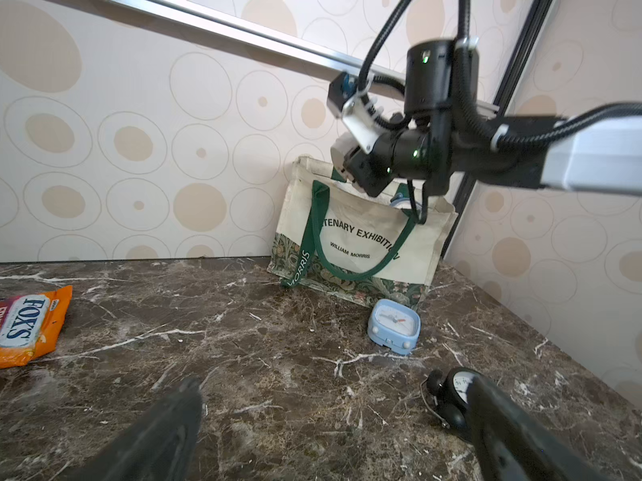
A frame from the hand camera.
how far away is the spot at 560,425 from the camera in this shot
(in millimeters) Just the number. 406
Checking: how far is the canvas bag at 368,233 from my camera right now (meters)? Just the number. 0.469
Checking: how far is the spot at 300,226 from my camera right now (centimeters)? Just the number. 54.1
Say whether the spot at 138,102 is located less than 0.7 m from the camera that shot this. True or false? True.
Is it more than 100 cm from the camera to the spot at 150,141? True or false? False.
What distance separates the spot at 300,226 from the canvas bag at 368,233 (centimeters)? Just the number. 14.4
